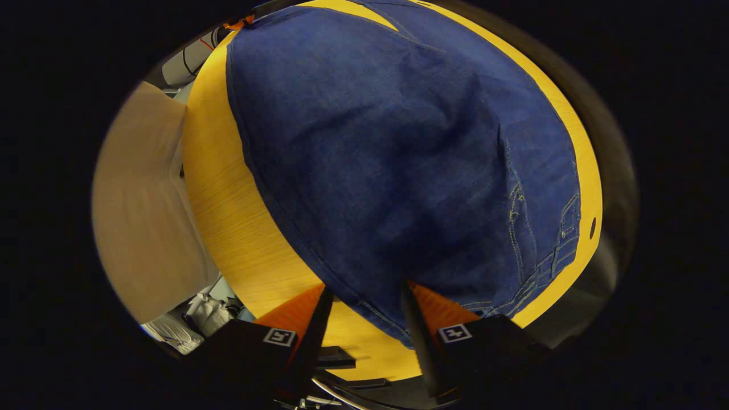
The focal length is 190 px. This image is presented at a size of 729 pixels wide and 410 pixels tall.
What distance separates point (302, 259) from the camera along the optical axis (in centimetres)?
12.7

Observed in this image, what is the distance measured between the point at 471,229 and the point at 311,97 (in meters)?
0.174

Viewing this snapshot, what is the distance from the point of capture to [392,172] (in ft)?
0.403

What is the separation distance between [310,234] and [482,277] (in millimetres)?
149

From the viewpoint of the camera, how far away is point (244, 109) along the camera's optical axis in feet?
0.363

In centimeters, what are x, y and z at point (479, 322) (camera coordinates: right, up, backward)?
(5.8, -6.4, -6.1)

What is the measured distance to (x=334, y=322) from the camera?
0.141m

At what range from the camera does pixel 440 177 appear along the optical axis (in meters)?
0.124

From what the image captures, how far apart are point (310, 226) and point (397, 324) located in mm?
126

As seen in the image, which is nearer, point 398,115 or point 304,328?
point 304,328

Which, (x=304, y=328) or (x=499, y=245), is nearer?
(x=304, y=328)

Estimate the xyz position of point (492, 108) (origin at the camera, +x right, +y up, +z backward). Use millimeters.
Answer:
(123, 111, -116)

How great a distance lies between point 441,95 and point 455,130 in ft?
0.131

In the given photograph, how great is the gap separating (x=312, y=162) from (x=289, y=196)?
3.2 centimetres

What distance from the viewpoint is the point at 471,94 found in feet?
0.377

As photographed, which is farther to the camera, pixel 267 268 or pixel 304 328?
pixel 267 268

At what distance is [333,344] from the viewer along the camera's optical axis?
0.148 meters

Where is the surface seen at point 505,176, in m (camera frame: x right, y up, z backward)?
(0.123, 0.033, -0.123)

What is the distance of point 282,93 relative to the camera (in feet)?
0.370

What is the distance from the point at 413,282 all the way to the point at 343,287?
5.4 cm

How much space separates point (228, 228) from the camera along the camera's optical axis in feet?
0.416
